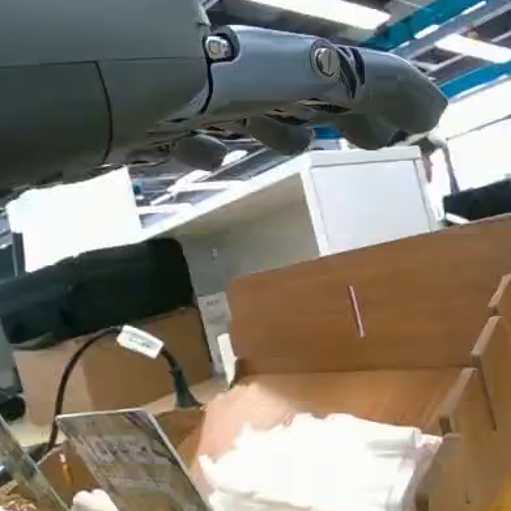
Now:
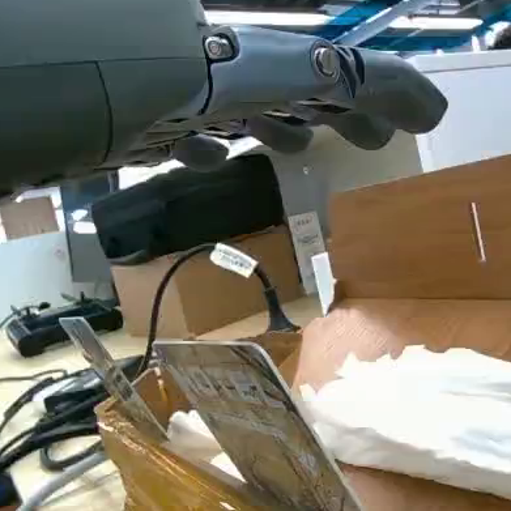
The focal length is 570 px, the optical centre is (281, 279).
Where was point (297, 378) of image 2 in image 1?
[199, 450]
